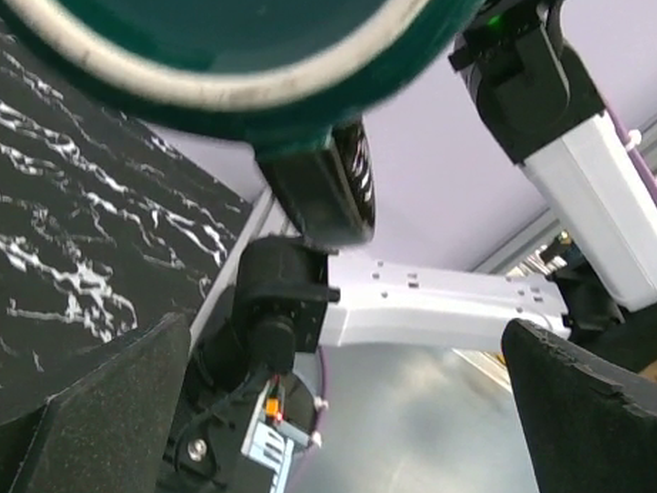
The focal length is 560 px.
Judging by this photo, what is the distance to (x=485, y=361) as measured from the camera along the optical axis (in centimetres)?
82.0

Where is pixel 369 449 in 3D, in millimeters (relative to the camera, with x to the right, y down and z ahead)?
(42, 203, 545)

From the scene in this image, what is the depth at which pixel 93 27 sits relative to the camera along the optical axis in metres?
0.07

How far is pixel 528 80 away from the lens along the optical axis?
0.910 feet

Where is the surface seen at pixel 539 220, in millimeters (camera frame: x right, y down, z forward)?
(273, -34, 707)

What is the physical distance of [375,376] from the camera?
628 millimetres

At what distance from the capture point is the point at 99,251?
0.50m

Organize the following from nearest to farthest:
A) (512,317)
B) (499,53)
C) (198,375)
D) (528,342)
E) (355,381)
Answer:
(528,342) → (499,53) → (512,317) → (198,375) → (355,381)

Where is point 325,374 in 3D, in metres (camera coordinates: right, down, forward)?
(-0.002, 0.132, 0.569)

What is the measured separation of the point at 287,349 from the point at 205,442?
102mm

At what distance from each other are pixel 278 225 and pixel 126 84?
62.9 cm

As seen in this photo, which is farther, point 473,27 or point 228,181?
point 228,181

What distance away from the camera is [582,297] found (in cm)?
42.7

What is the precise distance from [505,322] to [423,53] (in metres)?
0.38

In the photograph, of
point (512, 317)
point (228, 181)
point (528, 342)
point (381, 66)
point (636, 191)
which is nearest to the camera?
point (381, 66)

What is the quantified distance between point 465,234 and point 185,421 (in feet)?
1.50

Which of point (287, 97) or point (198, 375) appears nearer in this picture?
point (287, 97)

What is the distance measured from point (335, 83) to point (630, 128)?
0.66m

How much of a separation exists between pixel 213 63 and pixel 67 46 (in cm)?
1.9

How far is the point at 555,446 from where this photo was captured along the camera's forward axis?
11.3cm

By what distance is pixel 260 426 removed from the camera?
1.582 ft

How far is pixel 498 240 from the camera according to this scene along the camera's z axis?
74.2cm
